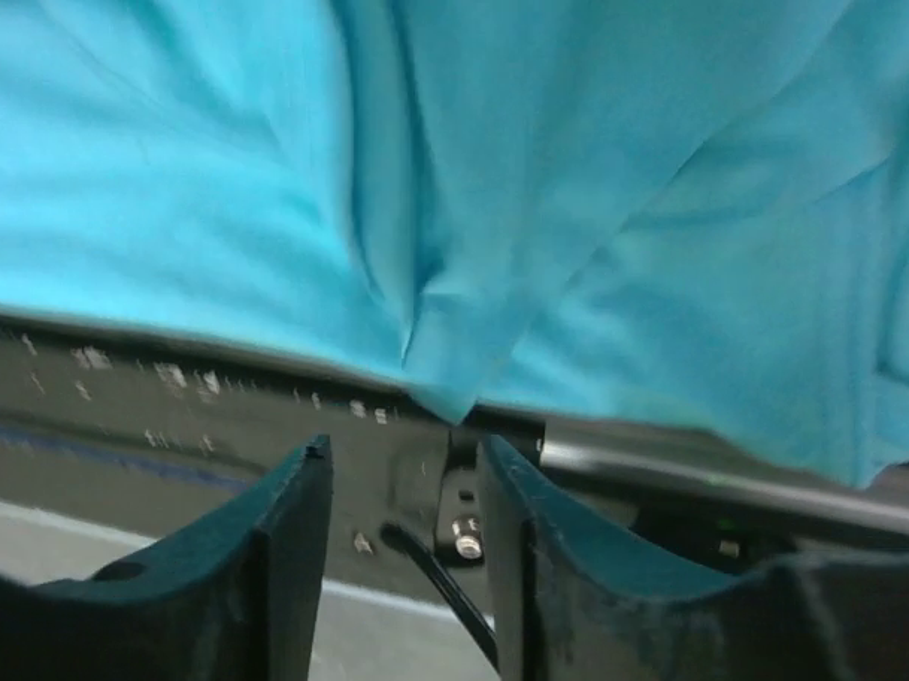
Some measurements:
Q: Sideways distance, fingertips to the turquoise cloth near (215, 179) in m? Use signs: + is right.
A: -0.054
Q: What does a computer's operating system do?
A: It manages the computer's hardware and lets other programs run on it.
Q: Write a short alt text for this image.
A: Gripper fingers near the edge of a rumpled turquoise cloth on a dark, scuffed surface.
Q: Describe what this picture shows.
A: A blurry close-up shows a wrinkled turquoise cloth lying over a dark, worn-looking surface, with two dark gripper fingers reaching in from the bottom.
